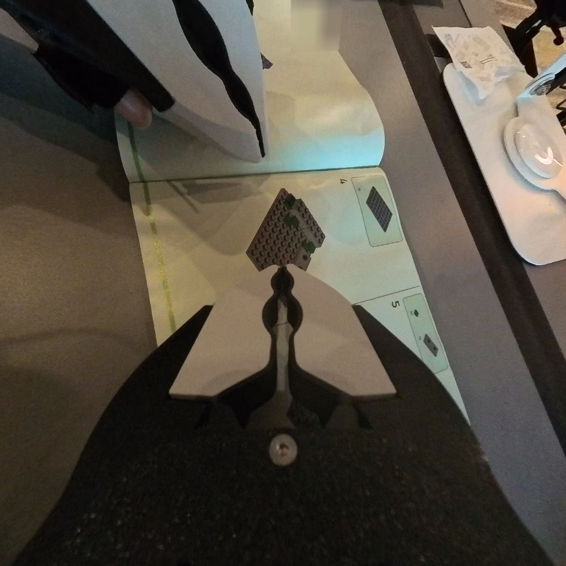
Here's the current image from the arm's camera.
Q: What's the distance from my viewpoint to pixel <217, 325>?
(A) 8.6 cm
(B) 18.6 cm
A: (A) 8.6 cm
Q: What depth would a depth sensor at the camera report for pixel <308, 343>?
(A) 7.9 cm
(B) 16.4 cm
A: (A) 7.9 cm
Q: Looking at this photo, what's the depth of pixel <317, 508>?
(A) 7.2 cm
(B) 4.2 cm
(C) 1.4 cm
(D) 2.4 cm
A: (B) 4.2 cm
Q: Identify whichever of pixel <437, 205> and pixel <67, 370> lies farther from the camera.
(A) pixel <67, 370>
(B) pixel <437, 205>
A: (B) pixel <437, 205>
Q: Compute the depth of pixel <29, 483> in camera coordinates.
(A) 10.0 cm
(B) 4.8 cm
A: (A) 10.0 cm
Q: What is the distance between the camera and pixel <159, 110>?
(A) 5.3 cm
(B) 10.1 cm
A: (B) 10.1 cm
